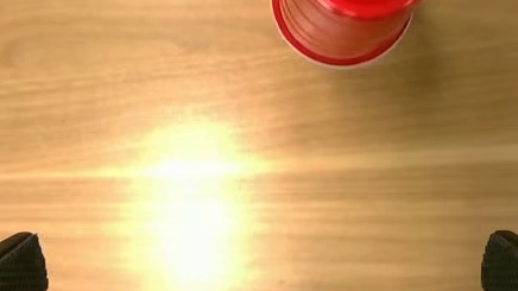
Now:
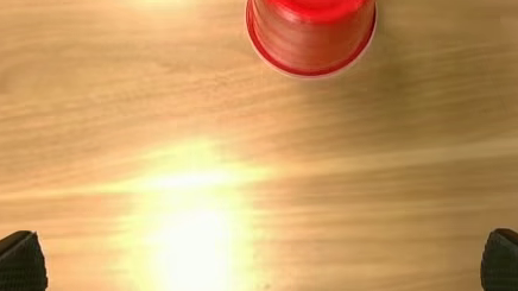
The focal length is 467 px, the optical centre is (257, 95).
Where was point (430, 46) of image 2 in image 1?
[471, 39]
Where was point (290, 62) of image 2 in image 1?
[319, 49]
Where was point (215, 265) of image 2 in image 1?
[228, 257]
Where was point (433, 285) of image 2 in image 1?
[454, 289]
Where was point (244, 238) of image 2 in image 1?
[260, 231]
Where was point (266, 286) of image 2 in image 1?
[280, 282]
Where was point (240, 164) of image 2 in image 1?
[259, 155]
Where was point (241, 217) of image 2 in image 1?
[258, 210]
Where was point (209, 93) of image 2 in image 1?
[229, 77]
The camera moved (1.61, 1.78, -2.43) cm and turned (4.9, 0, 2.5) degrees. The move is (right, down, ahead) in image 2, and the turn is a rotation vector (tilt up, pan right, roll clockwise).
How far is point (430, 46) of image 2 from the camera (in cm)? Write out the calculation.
Match in image 1: (471, 39)
Lens distortion: small
Without the rotation = (471, 39) rotated by (-4.9, 0, -2.5) degrees = (468, 70)
Shift in x = 468 - 430 = 38 px
Pixels from centre = 468 - 257 = 211 px
Depth = (focal length · move right - pixels from centre · move ahead) / shift = (467 · 1.61 - 211 · (-2.43)) / 38 = (751.87 - (-512.73)) / 38 = 1264.6 / 38 = 33.3 cm
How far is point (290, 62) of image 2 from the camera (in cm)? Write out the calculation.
Match in image 1: (319, 49)
Lens distortion: small
Without the rotation = (319, 49) rotated by (-4.9, 0, -2.5) degrees = (318, 86)
Shift in x = 318 - 290 = 28 px
Pixels from centre = 318 - 257 = 61 px
Depth = (focal length · move right - pixels from centre · move ahead) / shift = (467 · 1.61 - 61 · (-2.43)) / 28 = (751.87 - (-148.23)) / 28 = 900.1 / 28 = 32.1 cm
